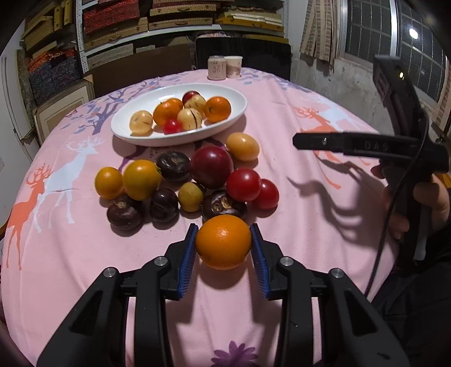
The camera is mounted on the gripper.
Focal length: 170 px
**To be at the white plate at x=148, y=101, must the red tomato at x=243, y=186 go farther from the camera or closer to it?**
Farther

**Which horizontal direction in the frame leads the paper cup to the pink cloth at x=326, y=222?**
Right

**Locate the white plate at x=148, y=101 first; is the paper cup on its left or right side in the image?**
Right

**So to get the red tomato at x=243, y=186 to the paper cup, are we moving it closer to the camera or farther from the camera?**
Farther

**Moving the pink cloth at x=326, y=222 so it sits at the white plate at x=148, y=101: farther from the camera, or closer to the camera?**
Farther

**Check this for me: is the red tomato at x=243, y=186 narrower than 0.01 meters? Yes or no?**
No

